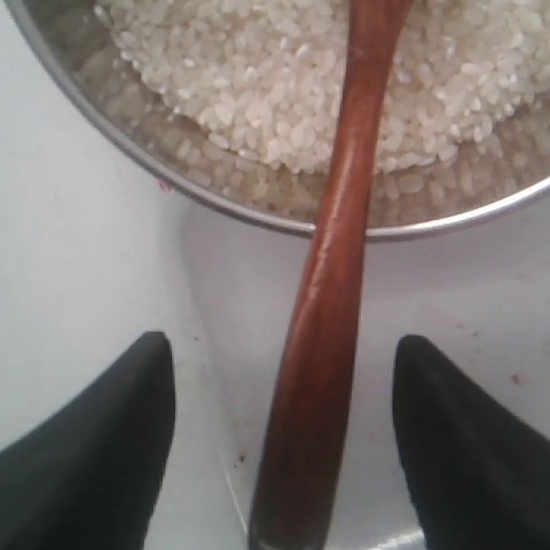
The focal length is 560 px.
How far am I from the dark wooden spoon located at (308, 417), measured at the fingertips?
21 millimeters.

